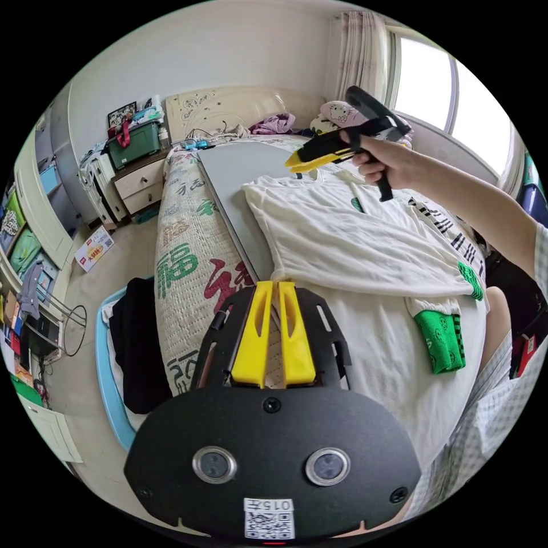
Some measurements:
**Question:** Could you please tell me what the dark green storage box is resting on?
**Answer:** The bedside cabinet with drawers

**Question:** please estimate depth for the grey board @ (240, 171)
**Answer:** 44.5 cm.

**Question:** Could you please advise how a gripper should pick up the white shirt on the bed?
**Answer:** Pinch the fabric gently by an edge

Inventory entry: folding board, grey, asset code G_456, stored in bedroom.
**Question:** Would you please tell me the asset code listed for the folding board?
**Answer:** The asset code listed for the folding board is G_456.

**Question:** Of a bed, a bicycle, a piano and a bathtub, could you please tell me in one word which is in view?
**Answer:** Bed

**Question:** how far away is the spot at (361, 377) from the camera in this shot
**Answer:** 12.8 cm.

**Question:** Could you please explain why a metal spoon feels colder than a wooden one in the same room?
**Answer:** Metal conducts heat away from your hand faster than wood does.

